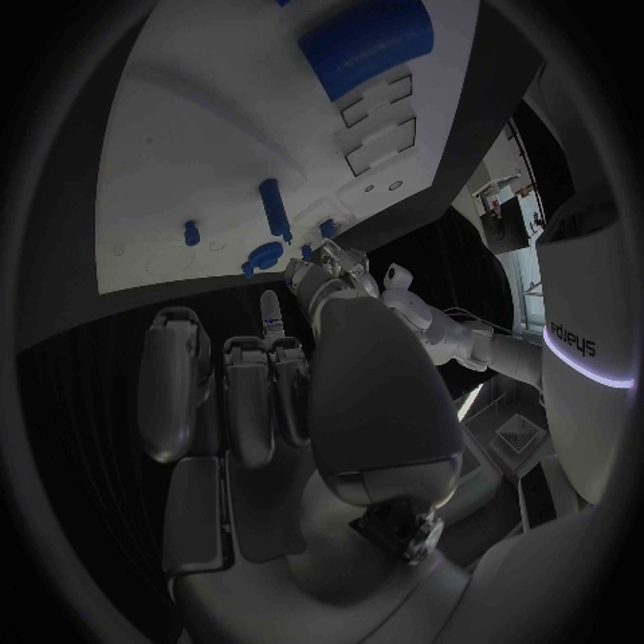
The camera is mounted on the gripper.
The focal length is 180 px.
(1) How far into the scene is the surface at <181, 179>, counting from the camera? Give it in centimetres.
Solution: 8.8 centimetres
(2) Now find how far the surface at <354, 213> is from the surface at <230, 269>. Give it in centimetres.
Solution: 24.5 centimetres
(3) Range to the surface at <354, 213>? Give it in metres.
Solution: 0.316 metres
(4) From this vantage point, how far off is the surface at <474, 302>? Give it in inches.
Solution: 47.5 inches
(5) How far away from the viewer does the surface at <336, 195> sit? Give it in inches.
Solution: 9.0 inches
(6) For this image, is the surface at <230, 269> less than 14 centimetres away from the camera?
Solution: No
